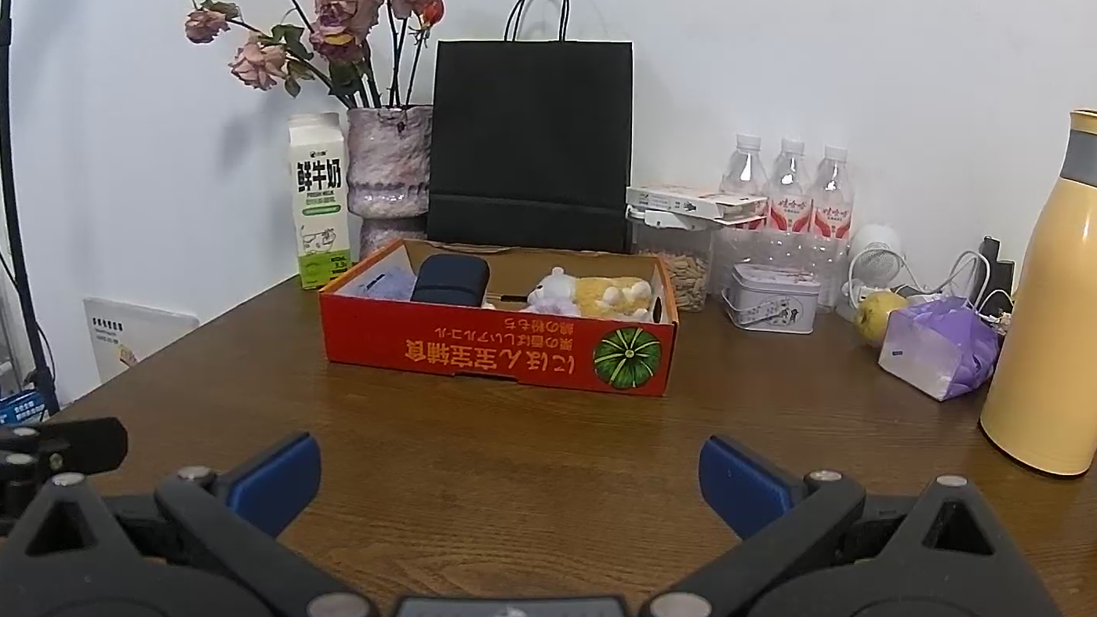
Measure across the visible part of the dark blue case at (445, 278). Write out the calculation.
Actual span ≈ 7.5 cm
Opposite edges: (416, 275), (488, 283)
Span in the image = √((488 - 416)² + (283 - 275)²) = 72 px
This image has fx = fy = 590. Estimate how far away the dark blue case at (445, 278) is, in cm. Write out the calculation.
Depth = focal length · actual span / span in the image = 590 · 7.5 / 72 = 61.5 cm
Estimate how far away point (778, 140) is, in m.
0.708
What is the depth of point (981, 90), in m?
0.593
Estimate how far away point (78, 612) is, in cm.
4.4
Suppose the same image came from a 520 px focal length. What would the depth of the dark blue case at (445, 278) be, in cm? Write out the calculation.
Depth = focal length · actual span / span in the image = 520 · 7.5 / 72 = 54.2 cm
